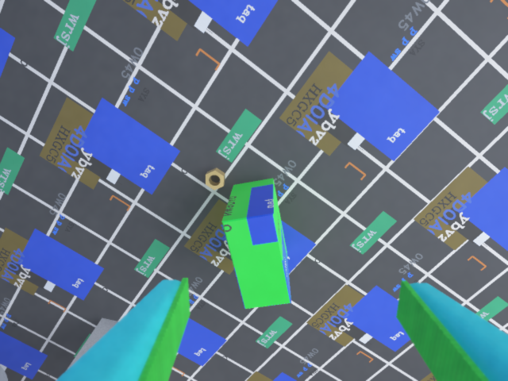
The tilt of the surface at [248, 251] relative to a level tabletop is 0°.
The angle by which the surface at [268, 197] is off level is 90°.
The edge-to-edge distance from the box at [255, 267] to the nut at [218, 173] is 8 millimetres.
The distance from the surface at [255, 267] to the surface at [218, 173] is 90 millimetres.
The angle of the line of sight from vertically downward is 21°.
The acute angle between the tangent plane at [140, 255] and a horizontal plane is 0°.
